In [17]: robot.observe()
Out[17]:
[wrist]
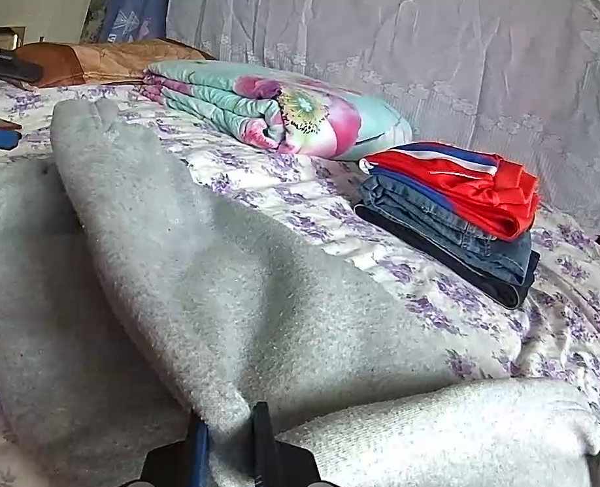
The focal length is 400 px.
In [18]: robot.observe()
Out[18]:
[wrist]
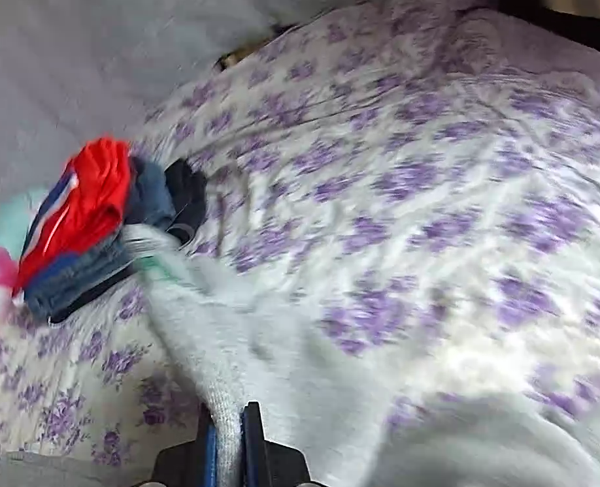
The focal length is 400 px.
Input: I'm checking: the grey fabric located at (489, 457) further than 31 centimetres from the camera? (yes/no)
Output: no
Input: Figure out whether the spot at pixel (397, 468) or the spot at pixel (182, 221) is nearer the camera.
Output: the spot at pixel (397, 468)
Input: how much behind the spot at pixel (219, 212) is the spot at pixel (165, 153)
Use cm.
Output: 15.4 centimetres
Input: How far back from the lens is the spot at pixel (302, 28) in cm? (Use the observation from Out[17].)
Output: 96.5 centimetres
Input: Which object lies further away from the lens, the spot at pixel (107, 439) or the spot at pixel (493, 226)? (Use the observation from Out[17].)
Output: the spot at pixel (493, 226)
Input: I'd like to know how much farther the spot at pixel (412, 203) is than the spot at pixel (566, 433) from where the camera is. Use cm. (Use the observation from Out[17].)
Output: 30.7 centimetres
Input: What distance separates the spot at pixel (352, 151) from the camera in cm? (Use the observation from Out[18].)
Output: 47.4 centimetres
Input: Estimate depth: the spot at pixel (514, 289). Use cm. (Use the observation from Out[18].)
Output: 23.0 centimetres
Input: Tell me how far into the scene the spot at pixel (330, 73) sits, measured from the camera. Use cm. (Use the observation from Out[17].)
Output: 96.8 centimetres
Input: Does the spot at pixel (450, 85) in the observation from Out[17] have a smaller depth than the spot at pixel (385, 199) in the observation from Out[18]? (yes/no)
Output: no
